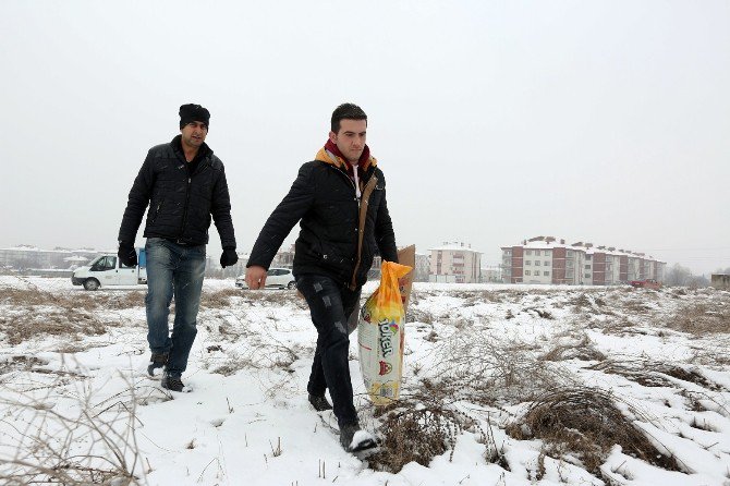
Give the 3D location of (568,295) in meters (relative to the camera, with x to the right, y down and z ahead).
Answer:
(6.25, 1.62, 13.38)

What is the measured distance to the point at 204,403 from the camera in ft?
8.97

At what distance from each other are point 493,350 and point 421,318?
3653 millimetres

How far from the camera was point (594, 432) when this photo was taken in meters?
2.29

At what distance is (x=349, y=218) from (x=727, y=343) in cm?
468

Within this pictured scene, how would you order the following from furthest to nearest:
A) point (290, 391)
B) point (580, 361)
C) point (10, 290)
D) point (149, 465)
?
point (10, 290) > point (580, 361) > point (290, 391) > point (149, 465)

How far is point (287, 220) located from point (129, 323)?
16.2ft

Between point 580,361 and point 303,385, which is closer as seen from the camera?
point 303,385

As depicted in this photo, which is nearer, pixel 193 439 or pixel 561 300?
pixel 193 439

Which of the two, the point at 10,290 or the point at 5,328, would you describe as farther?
the point at 10,290

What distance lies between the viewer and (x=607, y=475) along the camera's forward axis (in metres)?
1.90

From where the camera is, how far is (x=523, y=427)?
92.1 inches

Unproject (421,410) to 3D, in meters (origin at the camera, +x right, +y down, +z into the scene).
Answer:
(0.29, 0.86, 2.24)

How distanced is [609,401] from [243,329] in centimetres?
427

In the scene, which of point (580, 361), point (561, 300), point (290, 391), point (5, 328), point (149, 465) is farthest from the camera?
point (561, 300)

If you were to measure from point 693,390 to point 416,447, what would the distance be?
6.76ft

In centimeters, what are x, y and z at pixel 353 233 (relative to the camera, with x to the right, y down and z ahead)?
(-7, -5, 258)

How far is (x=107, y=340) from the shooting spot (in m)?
4.80

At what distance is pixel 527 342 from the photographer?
18.1 feet

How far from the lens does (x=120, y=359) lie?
386 centimetres

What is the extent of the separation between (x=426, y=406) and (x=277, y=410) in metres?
0.93

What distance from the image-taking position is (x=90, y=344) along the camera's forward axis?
4391mm

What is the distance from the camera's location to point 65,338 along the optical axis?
4605mm
